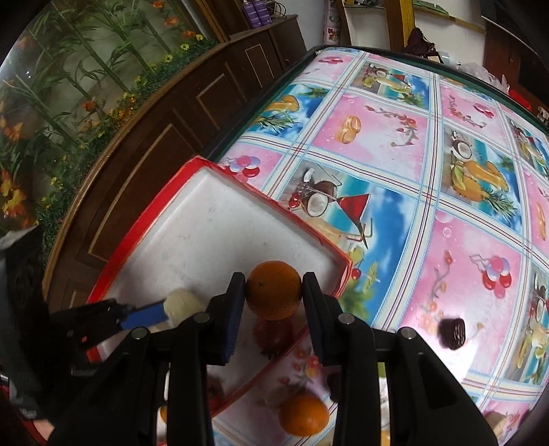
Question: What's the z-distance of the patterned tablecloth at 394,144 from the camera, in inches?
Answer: 7.6 in

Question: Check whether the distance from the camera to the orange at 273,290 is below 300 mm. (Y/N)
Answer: Y

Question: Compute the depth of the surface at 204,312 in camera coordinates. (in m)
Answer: 0.079 m

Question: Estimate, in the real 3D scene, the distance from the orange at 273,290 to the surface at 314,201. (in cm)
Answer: 10.8 cm

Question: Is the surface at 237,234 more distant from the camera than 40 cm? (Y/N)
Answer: N

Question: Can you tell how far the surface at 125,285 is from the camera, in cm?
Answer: 21.2 cm

